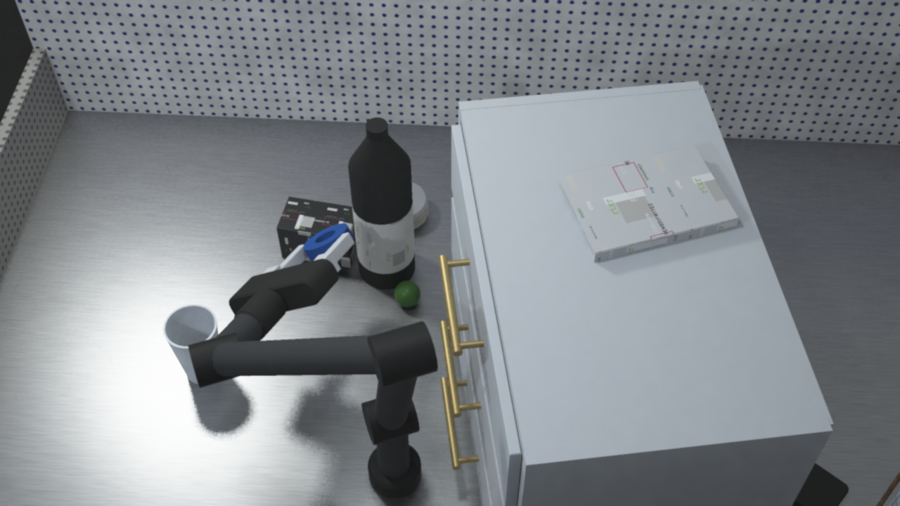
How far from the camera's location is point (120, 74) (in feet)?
6.130

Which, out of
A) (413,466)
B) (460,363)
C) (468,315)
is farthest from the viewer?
(460,363)

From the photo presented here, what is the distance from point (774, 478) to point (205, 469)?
0.766 metres

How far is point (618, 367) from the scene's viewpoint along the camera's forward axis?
44.03 inches

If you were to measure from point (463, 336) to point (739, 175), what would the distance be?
636 mm

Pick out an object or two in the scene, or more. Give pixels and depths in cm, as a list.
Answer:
- ball [407,294]: 164.9 cm

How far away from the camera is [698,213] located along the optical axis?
1226 millimetres

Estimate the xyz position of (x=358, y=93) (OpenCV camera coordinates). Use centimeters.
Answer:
(-15.5, -27.1, 187.0)

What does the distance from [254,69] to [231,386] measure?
0.559m

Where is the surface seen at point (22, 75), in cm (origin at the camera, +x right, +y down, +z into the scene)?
(-69.3, -28.8, 179.3)

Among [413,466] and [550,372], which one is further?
[413,466]

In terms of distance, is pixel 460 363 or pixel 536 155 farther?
pixel 460 363

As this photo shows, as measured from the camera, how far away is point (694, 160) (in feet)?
4.187

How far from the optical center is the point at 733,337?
3.744 ft

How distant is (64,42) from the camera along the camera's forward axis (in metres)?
1.820

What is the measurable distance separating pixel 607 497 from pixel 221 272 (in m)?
0.816

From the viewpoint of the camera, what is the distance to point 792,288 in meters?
1.700

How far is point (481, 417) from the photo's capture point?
133.2cm
